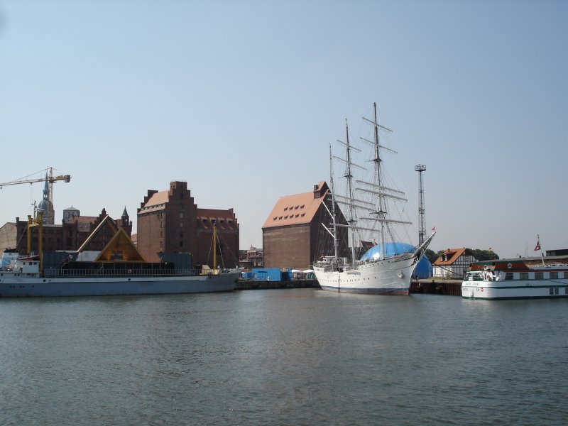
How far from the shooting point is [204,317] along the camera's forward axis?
52250mm

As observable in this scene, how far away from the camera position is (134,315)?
53.6m

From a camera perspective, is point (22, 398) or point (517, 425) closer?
point (517, 425)

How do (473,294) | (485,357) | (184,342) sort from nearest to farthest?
(485,357), (184,342), (473,294)

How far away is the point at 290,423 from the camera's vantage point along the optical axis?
19266 mm

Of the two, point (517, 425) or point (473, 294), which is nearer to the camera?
point (517, 425)

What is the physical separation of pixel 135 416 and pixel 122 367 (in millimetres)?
8572

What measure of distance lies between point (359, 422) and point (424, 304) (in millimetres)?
47532

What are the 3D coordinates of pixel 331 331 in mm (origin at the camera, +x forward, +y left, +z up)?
(40625, -3644, -9042)

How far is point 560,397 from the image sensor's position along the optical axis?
22016 mm

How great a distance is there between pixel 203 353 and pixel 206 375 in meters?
6.05

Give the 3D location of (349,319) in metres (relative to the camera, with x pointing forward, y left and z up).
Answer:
(48.94, -6.02, -9.72)

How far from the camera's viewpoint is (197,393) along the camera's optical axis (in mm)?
23266

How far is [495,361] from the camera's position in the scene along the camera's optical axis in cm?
2891

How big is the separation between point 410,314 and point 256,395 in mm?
31927

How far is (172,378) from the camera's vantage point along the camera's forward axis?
2591 cm

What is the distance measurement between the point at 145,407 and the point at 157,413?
1.11m

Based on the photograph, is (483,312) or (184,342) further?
(483,312)

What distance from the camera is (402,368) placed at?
1076 inches

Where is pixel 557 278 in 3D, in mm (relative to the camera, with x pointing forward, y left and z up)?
(71250, -36498, -8758)

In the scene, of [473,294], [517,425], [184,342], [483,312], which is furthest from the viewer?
[473,294]

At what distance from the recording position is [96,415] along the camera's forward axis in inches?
798

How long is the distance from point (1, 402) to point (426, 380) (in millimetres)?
18420
